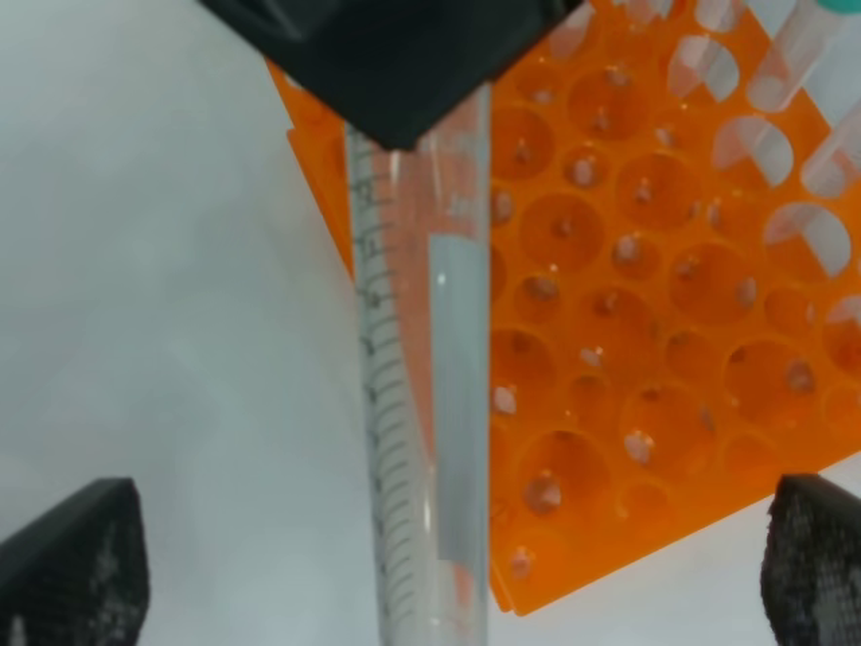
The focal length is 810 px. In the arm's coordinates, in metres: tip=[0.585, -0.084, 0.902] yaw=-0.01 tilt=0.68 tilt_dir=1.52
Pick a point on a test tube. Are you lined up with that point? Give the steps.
Test tube: at (814, 23)
Spot straight below the gripper: (423, 555)
Gap right in the image ≈ 0.118 m
Gap up in the image ≈ 0.155 m
Image right, in the arm's axes = (cos(yaw), sin(yaw)) = (cos(-0.01), sin(-0.01)) = (1.000, -0.010)
Image up, in the arm's axes = (-sin(yaw), cos(yaw)) = (0.010, 1.000)
Move = gap right × image right + gap up × image up = 0.118 × (1.000, -0.010) + 0.155 × (0.010, 1.000) = (0.120, 0.154) m
Goal = tip + move = (0.585, -0.084) + (0.120, 0.154) = (0.705, 0.070) m
Length of the move = √(0.120² + 0.154²) = 0.195 m
Lined up (within 0.02 m)? 0.195 ≥ 0.02, so no
